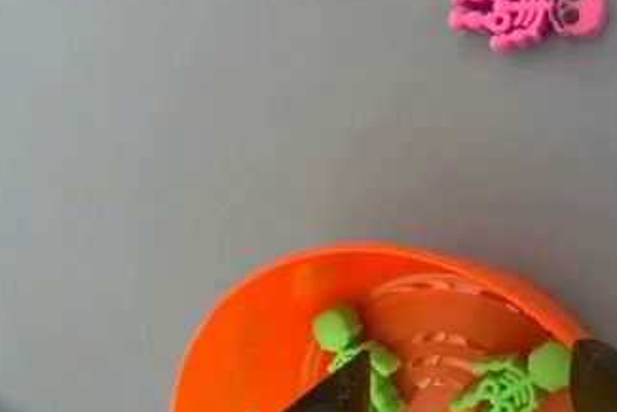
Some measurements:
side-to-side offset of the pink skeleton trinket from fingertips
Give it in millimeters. 13 mm right
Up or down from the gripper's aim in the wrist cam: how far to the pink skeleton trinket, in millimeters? 62 mm up
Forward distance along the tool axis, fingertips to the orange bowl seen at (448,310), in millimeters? 53 mm
